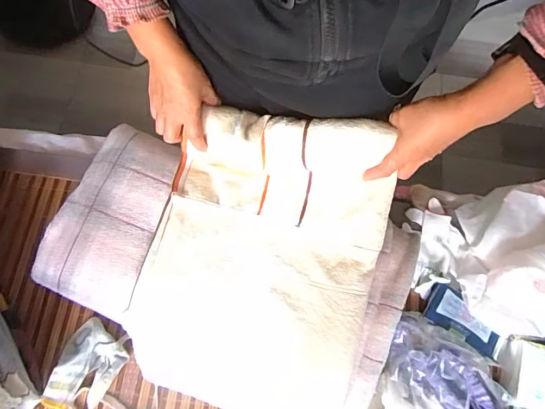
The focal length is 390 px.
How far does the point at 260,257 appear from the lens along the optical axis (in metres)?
0.573

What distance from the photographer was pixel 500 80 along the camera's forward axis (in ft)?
1.220

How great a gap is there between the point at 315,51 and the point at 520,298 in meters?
0.502

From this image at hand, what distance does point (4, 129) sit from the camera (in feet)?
2.387

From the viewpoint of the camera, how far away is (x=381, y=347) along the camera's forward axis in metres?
0.559

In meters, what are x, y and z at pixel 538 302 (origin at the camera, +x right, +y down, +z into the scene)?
(0.378, 0.139, 0.580)

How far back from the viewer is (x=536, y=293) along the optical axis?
590 millimetres

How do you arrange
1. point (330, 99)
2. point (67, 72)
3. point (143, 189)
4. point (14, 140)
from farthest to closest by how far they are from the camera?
point (67, 72)
point (14, 140)
point (143, 189)
point (330, 99)

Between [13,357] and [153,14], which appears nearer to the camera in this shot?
[153,14]

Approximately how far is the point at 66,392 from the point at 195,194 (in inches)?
14.39

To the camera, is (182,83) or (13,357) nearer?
(182,83)

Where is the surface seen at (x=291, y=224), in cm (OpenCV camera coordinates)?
(2.8, 2.9, 57.7)

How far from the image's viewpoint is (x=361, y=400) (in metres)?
0.549

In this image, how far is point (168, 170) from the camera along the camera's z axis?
61.6 cm

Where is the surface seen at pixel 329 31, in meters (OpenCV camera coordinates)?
(0.042, -0.129, 0.288)

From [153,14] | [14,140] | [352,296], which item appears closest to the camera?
[153,14]

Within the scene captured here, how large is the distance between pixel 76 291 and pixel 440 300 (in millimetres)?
568

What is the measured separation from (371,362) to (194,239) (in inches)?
11.93

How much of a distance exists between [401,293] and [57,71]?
130.5cm

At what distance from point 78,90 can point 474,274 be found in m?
1.298

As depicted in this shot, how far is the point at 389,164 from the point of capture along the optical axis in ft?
1.558

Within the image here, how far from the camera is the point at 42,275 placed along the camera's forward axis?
554 millimetres

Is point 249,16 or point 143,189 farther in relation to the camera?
point 143,189
